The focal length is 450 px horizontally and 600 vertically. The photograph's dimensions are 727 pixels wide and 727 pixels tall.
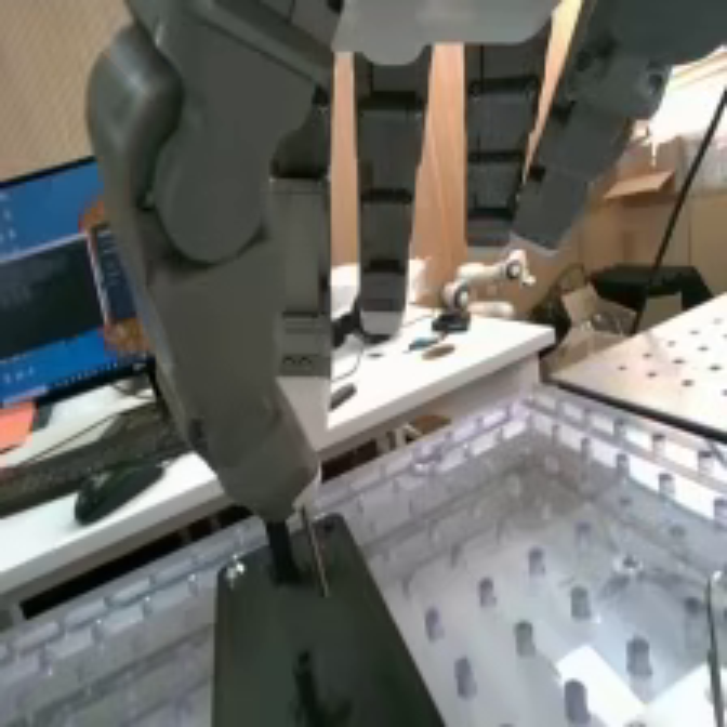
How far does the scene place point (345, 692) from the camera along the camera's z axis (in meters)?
0.145

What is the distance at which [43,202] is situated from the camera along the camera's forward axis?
0.829 metres

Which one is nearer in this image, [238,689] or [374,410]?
[238,689]

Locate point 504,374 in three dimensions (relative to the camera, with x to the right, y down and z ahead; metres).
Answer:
(0.208, 0.015, 0.678)

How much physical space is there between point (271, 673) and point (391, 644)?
0.045 meters

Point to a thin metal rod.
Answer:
[319, 556]

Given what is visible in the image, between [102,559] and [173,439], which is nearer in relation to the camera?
[102,559]

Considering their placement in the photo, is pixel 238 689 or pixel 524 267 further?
pixel 524 267

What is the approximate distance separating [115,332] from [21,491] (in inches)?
10.43

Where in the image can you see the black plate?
[319,640]

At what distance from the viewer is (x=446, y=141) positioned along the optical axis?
265.0 cm

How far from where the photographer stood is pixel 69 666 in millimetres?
213

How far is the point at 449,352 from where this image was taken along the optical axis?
2.405ft

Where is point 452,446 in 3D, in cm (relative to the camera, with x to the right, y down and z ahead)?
(5.7, 4.3, 30.0)

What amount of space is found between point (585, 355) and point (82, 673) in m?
2.128

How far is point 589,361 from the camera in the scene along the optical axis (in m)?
0.357

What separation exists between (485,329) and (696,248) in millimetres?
2160

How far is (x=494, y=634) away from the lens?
16.3 cm

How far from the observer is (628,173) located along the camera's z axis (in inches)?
106.33
